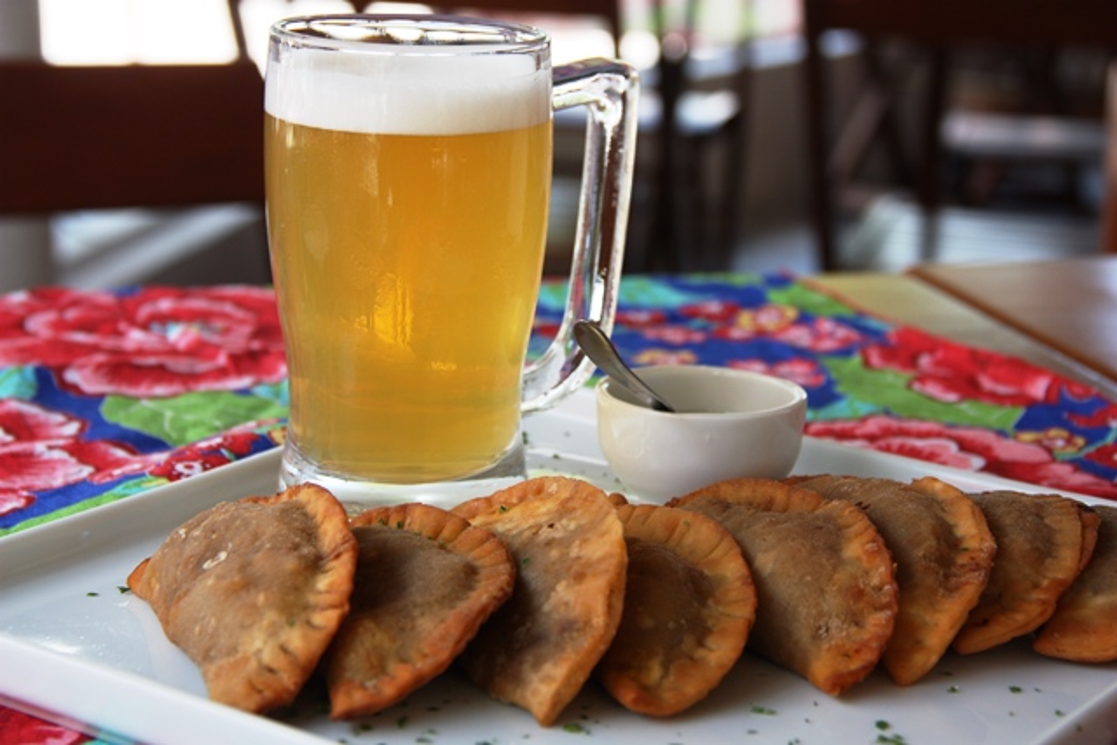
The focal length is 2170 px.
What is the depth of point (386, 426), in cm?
65.2
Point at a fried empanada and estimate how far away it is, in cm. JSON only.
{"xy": [548, 592], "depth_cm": 53.4}
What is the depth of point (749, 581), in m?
0.547
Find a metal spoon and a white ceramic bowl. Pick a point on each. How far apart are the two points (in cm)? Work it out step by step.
Metal spoon: at (615, 363), depth: about 67.9 cm
White ceramic bowl: at (700, 430), depth: about 64.2 cm
Difference across the image: about 3.1 cm
Depth difference = 67.9 - 64.2 = 3.7 cm
Distance = sqrt(difference across the image^2 + depth difference^2) = sqrt(3.1^2 + 3.7^2) = 4.8 cm
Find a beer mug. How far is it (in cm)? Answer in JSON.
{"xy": [430, 243], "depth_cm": 63.0}
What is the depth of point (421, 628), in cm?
51.8
